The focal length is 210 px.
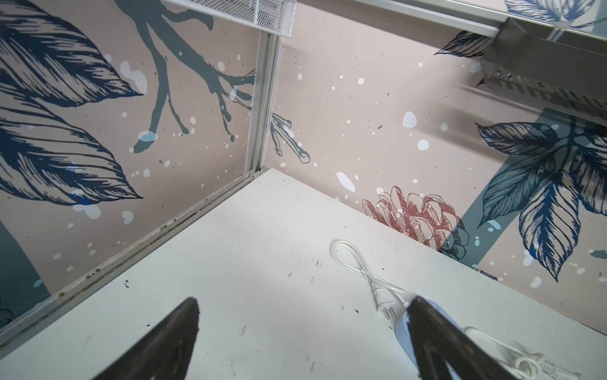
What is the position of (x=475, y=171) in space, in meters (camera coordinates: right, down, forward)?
(0.374, -0.027, 0.461)

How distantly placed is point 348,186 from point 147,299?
18.43 inches

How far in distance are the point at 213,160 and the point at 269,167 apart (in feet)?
0.616

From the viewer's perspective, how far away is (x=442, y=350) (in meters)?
0.072

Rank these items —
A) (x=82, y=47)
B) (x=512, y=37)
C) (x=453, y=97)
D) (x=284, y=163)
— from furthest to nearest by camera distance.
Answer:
(x=284, y=163) > (x=453, y=97) > (x=512, y=37) > (x=82, y=47)

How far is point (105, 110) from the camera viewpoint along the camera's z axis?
0.911 ft

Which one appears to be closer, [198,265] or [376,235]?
[198,265]

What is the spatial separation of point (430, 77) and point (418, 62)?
1.42 inches

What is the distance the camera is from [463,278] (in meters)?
0.469

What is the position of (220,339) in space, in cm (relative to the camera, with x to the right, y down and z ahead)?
(-10.3, 18.3, 26.9)

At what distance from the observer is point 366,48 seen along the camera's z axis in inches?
17.72

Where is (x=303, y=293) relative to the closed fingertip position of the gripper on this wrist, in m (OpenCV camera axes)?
(0.002, 0.113, 0.253)

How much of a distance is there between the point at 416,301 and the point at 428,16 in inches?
17.72

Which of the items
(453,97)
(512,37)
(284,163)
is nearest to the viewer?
(512,37)

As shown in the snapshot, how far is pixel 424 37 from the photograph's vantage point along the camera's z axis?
0.408 meters

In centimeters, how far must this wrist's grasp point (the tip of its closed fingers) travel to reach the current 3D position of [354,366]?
26.8

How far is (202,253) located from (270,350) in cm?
17.7

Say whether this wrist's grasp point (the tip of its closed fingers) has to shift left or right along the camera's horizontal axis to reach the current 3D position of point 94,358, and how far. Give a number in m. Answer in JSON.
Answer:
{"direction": "left", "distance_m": 0.222}

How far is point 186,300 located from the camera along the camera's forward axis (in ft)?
0.296

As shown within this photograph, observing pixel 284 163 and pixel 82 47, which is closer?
pixel 82 47

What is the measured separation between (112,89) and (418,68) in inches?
20.32

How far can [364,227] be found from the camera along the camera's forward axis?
0.524 m

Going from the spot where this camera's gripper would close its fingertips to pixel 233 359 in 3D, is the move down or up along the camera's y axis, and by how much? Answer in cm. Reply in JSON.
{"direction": "down", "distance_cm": 14.6}

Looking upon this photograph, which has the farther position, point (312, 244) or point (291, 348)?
point (312, 244)

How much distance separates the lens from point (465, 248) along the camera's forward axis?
1.714 ft

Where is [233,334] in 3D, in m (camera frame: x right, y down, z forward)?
(-0.089, 0.182, 0.278)

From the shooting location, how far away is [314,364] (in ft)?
0.903
